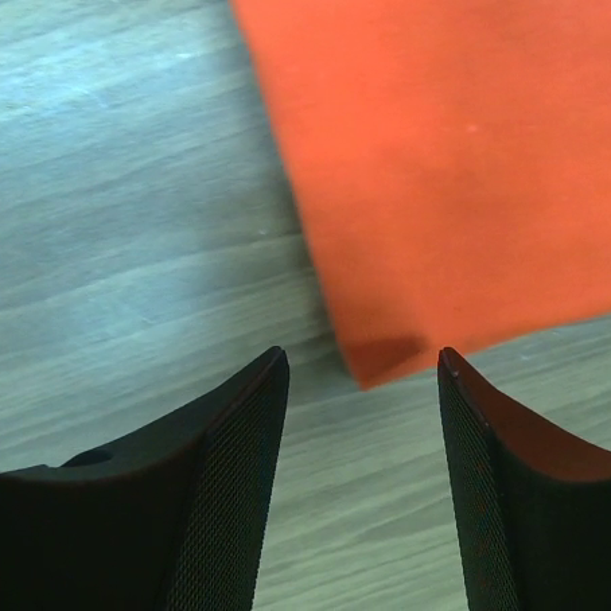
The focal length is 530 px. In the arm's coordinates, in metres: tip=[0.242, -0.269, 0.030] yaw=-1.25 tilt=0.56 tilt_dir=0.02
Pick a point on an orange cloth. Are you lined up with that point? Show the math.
Orange cloth: at (526, 150)
Where the gripper would land: (355, 333)
Gap right in the image ≈ 0.050 m
Gap up in the image ≈ 0.054 m
Image right, in the arm's axes = (cos(yaw), sin(yaw)) = (cos(-1.25), sin(-1.25)) = (0.315, -0.949)
Image up, in the arm's axes = (-sin(yaw), cos(yaw)) = (0.949, 0.315)
Move = gap right × image right + gap up × image up = 0.050 × (0.315, -0.949) + 0.054 × (0.949, 0.315) = (0.067, -0.030) m
Goal = tip + move = (0.242, -0.269) + (0.067, -0.030) = (0.309, -0.299) m
Distance to move = √(0.067² + (-0.030)²) = 0.073 m
Lined up (within 0.02 m)? 0.073 ≥ 0.02, so no
